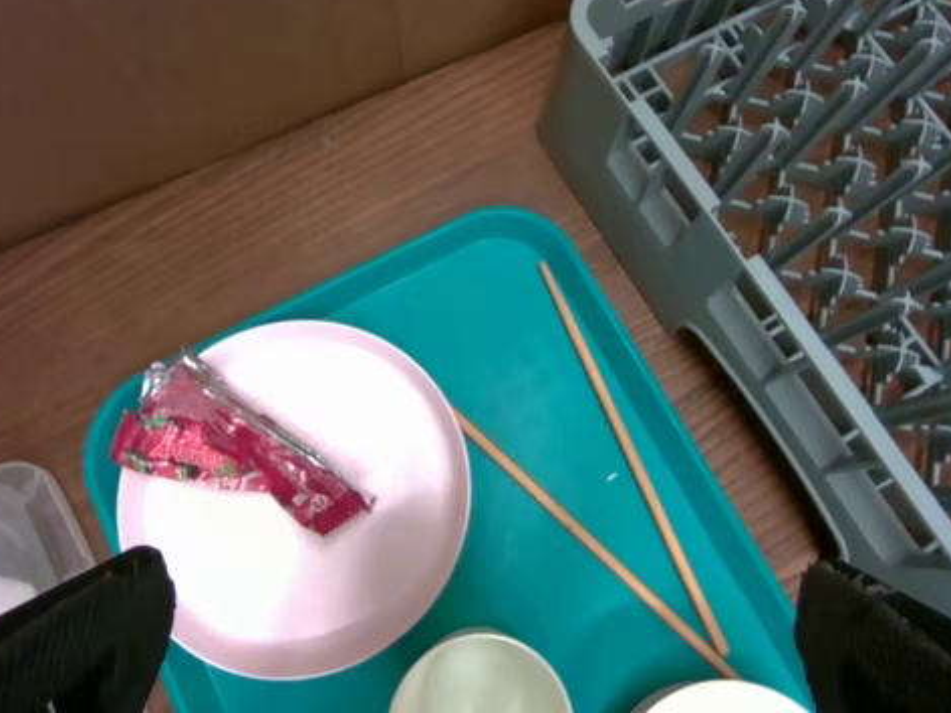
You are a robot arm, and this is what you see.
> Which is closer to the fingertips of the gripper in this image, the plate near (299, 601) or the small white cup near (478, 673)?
The small white cup
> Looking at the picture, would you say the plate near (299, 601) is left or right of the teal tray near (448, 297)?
Left
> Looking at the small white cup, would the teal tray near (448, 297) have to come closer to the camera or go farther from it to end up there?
Closer
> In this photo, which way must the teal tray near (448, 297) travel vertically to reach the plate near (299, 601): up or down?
Down
